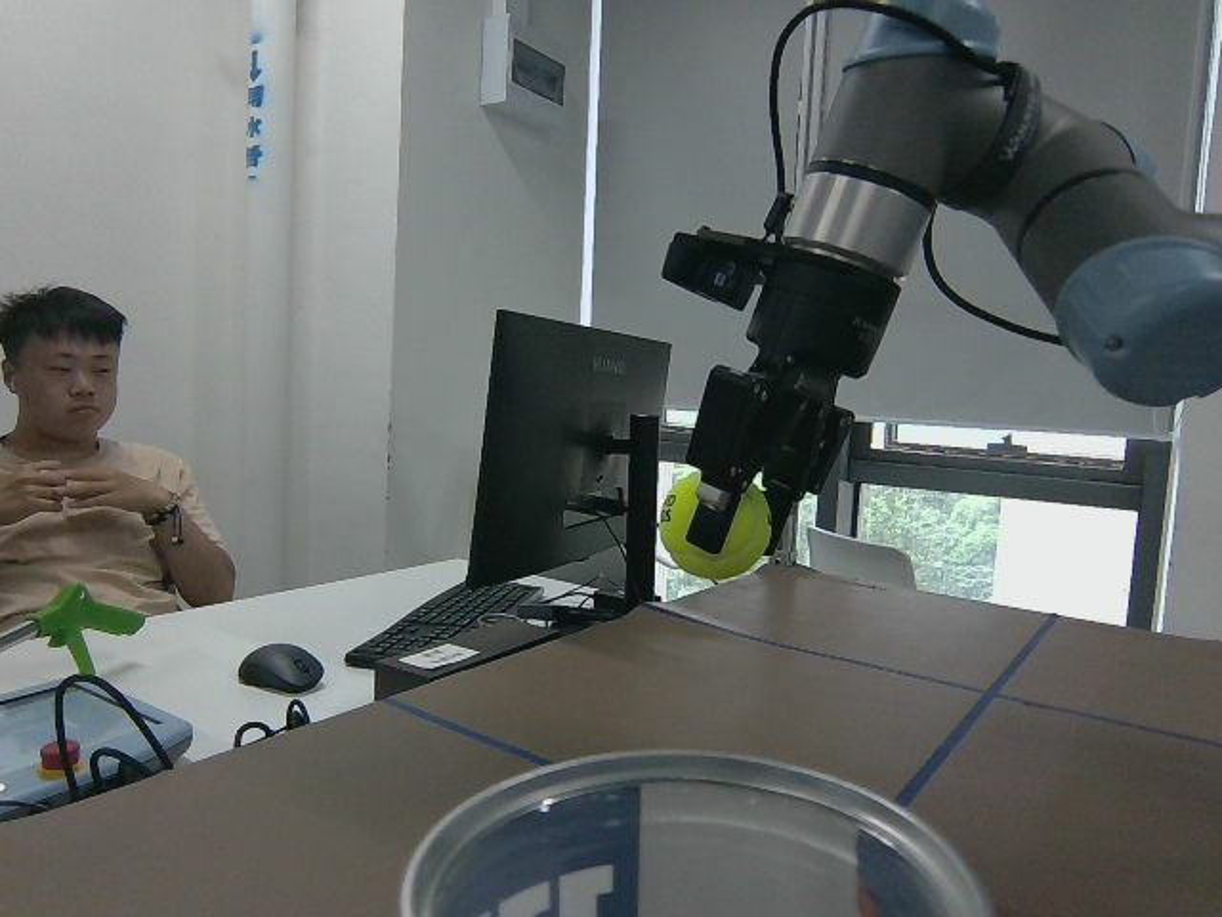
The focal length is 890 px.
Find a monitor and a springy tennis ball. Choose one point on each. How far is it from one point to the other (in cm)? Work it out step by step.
Monitor: pixel (566, 491), depth: about 114.5 cm
Springy tennis ball: pixel (749, 535), depth: about 50.0 cm
Difference across the image: about 13.6 cm
Depth difference = 114.5 - 50.0 = 64.5 cm
Straight-line distance = sqrt(difference across the image^2 + depth difference^2) = sqrt(13.6^2 + 64.5^2) = 65.9 cm
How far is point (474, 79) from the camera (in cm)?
249.2
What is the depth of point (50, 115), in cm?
217.9
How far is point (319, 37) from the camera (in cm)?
239.1
